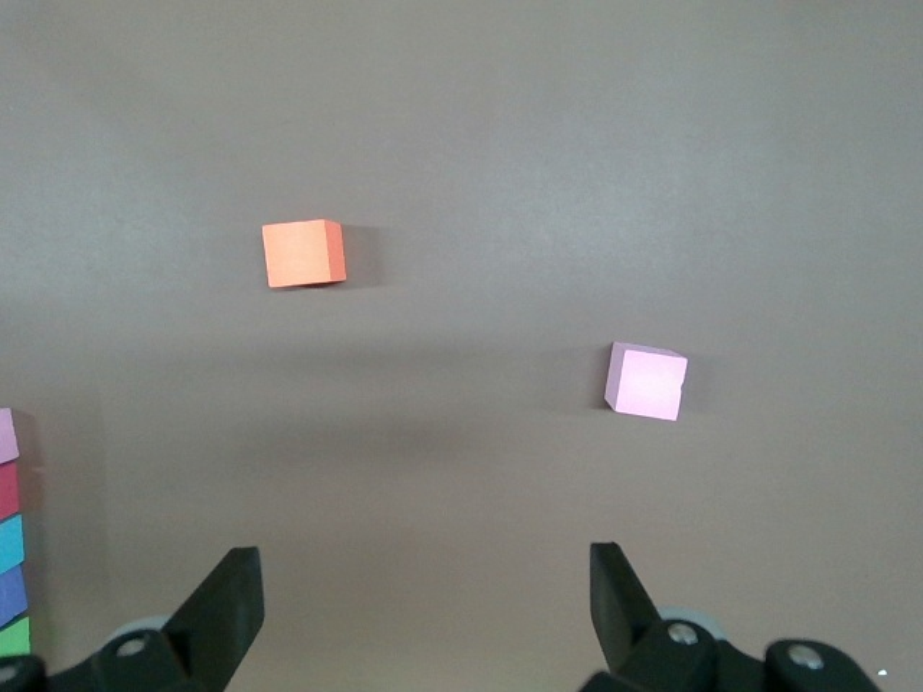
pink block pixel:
x=645, y=382
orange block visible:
Yes.
